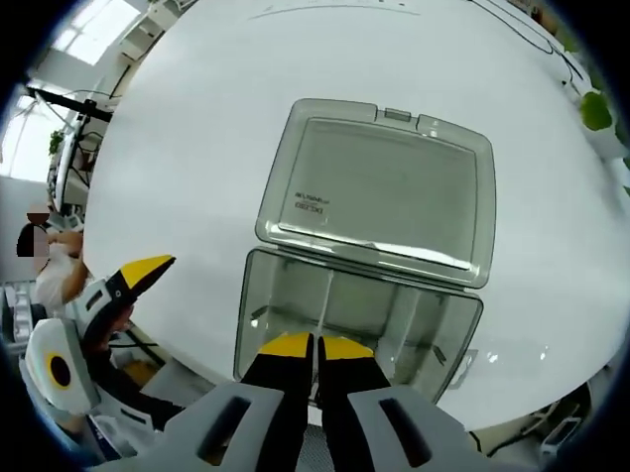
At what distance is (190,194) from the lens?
0.199 metres

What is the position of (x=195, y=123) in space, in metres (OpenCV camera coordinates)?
(-0.149, -0.142, 0.204)

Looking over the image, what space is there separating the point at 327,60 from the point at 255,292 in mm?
240

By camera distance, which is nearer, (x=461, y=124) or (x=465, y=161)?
(x=465, y=161)

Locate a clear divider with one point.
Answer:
(320, 313)

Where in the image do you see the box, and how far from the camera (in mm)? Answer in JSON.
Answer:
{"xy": [247, 296], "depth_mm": 132}

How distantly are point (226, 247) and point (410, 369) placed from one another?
0.667ft

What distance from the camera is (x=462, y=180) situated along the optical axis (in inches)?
4.76

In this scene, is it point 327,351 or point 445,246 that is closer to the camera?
point 327,351

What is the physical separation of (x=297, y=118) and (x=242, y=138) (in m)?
0.074

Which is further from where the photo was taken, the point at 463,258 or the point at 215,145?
the point at 215,145

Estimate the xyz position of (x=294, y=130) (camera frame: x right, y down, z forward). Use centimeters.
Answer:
(-1.6, -8.0, 14.4)

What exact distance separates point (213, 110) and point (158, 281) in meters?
0.224

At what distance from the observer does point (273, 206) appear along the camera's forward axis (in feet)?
0.461

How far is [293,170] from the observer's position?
0.478 ft

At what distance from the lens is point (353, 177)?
138 millimetres

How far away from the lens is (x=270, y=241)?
0.434 ft

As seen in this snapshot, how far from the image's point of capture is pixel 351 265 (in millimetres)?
123

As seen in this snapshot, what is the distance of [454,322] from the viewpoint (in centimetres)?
12.1
